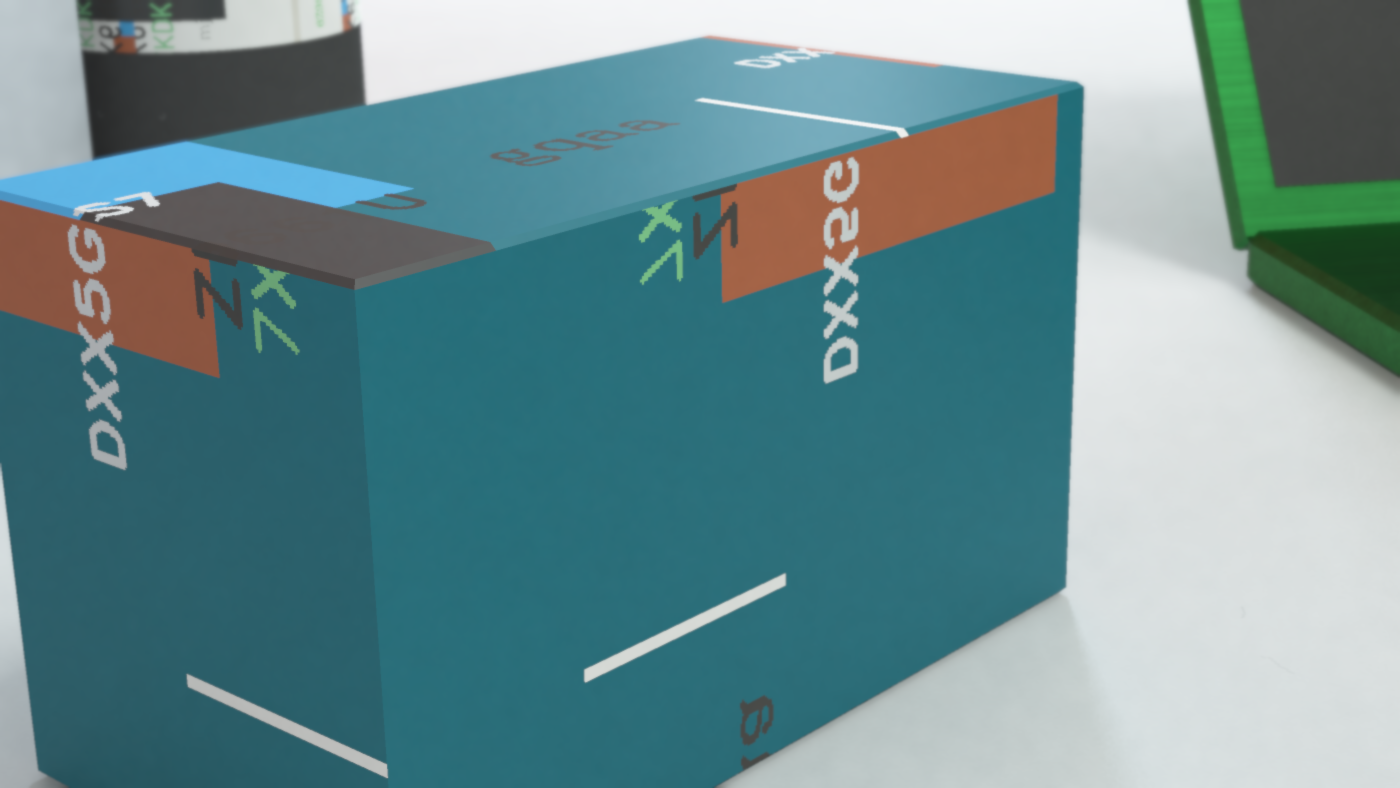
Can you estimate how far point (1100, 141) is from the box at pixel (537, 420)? 429 mm
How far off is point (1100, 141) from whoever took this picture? 646 mm
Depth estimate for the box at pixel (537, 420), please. 244 mm
